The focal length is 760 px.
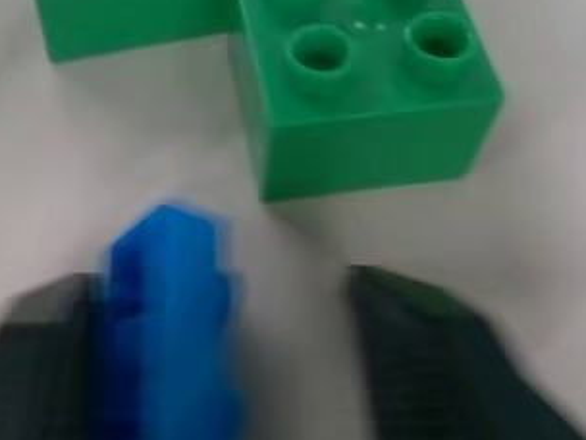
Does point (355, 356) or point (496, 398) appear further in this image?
point (355, 356)

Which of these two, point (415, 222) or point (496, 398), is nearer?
point (496, 398)

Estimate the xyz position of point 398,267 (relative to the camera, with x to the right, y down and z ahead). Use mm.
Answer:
(15, 7, 113)

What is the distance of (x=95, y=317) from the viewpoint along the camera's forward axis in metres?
0.087

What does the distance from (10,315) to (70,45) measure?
0.208 feet

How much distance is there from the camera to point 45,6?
0.118 m

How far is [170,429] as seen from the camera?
0.081 meters

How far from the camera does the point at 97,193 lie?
11.7 centimetres

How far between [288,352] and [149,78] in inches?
2.15

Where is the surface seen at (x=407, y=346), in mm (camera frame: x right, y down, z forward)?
(12, 13, 83)

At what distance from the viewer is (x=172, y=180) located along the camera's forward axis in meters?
0.119

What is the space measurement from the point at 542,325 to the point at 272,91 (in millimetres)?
49

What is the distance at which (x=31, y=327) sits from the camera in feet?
0.249

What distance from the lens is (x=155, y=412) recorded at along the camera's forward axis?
81mm

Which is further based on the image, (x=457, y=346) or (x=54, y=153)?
(x=54, y=153)

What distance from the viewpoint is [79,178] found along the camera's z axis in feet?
0.389

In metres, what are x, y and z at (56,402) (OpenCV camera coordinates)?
(-0.022, 0.017, 0.068)

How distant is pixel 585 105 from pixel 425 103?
0.124ft

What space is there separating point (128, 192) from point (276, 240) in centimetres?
2.5

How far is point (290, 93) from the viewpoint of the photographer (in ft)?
0.343
